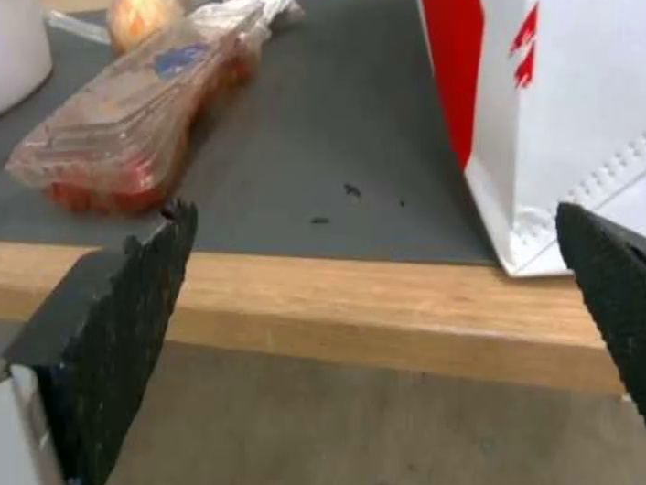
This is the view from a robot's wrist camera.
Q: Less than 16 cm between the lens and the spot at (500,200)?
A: No.
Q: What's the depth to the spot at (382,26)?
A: 43.1 cm.
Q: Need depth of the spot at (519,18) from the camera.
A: 15.9 cm.
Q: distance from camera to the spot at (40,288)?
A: 26.0 cm.
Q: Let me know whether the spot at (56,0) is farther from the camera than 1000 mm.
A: No.
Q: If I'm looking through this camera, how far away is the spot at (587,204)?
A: 17.8 cm.
